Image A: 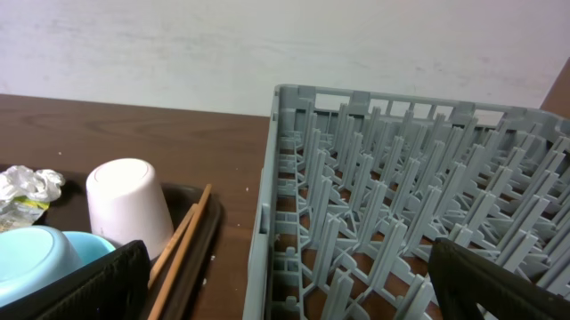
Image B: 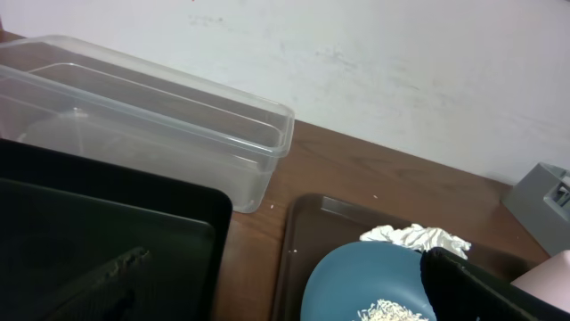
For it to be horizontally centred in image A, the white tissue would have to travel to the right.
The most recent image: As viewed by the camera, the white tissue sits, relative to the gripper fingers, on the right.
